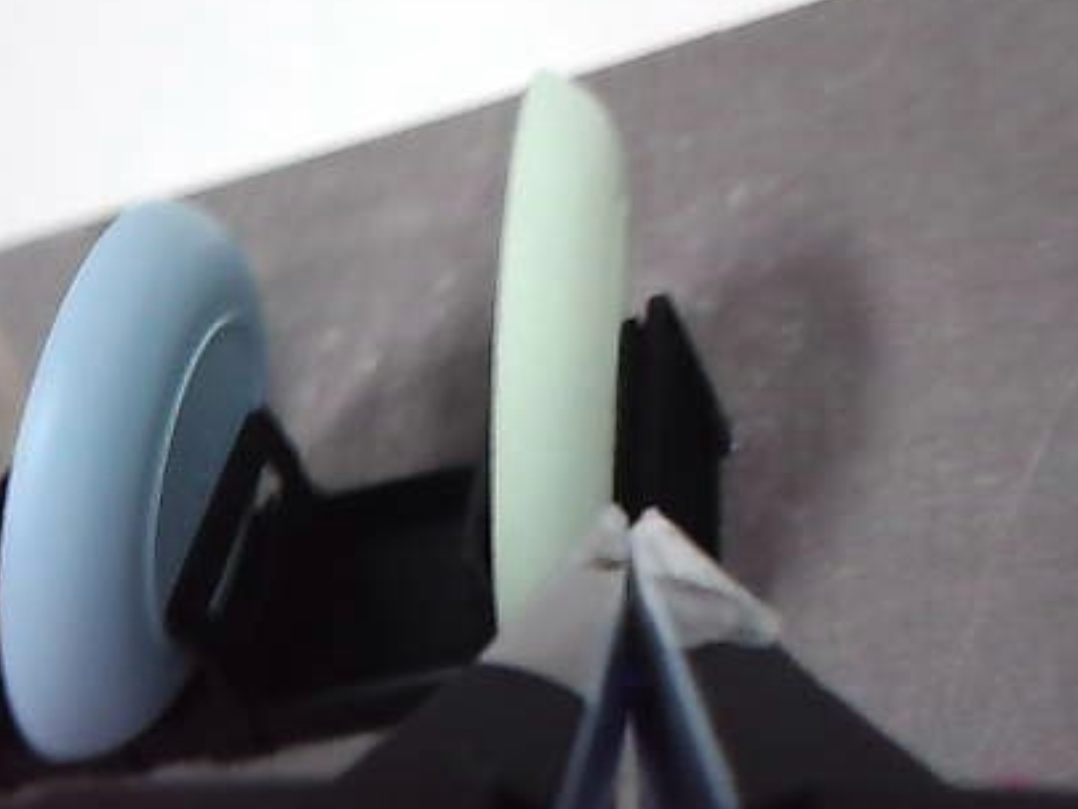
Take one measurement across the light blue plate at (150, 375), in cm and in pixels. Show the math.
True size ≈ 18.5 cm
Edges: (47, 757), (198, 209)
Size in the image = √((198 − 47)² + (757 − 209)²) = 568 px
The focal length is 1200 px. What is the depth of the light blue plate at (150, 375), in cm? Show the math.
Distance = focal length × true size ÷ size in the image = 1200 × 18.5 ÷ 568 = 39.1 cm
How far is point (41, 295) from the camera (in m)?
0.829
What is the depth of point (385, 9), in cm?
78.3
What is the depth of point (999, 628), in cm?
38.3
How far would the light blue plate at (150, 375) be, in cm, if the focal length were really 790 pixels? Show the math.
Distance = focal length × true size ÷ size in the image = 790 × 18.5 ÷ 568 = 25.7 cm
